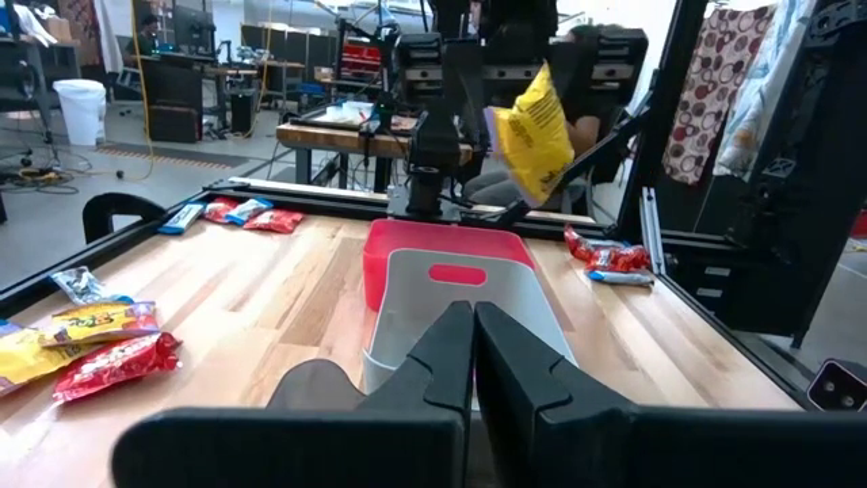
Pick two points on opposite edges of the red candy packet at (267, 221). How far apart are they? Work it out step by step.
True size ≈ 7.8 cm
Opposite edges: (247, 221), (300, 221)
Size in pixels = 300 - 247 = 53 px
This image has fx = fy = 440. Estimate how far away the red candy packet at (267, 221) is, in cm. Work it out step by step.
Depth = focal length · true size / size in pixels = 440 · 7.8 / 53 = 64.8 cm
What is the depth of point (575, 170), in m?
0.727
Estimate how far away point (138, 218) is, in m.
0.605
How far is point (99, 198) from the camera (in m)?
0.577
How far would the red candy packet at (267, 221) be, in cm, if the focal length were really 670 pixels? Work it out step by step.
Depth = focal length · true size / size in pixels = 670 · 7.8 / 53 = 98.6 cm
